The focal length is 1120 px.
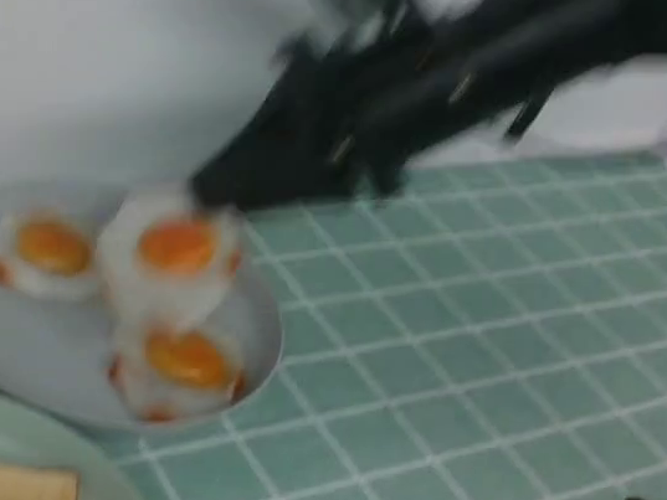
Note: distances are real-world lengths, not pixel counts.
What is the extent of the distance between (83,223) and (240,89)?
128 mm

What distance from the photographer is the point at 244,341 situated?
1.882ft

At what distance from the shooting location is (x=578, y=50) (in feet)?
1.565

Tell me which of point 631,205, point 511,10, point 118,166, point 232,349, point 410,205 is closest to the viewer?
point 511,10

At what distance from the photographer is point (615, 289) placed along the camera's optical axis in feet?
2.607

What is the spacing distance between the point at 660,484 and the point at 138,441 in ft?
0.964

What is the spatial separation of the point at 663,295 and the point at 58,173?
16.77 inches

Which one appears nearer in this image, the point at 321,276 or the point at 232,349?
the point at 232,349

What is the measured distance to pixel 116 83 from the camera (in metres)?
0.611

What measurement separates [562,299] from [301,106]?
335mm

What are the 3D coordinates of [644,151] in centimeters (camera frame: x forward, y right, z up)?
(98.7, 25.5, 8.0)

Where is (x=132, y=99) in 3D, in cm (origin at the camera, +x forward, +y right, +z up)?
(62.6, -11.2, 8.5)

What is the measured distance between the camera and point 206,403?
20.56 inches

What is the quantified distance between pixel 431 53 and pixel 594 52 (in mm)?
64

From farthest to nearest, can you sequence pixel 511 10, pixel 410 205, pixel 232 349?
pixel 410 205 → pixel 232 349 → pixel 511 10

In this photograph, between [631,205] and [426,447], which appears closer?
[426,447]

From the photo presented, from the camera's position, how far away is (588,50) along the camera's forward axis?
18.84 inches

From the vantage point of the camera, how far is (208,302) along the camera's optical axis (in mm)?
532

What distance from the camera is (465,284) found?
73.0 centimetres

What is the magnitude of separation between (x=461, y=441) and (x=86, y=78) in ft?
0.910

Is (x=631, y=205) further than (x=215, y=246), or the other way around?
(x=631, y=205)

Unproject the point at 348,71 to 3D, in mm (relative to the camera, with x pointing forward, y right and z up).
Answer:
(494, 6, 77)

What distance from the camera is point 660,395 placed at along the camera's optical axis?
0.706 meters
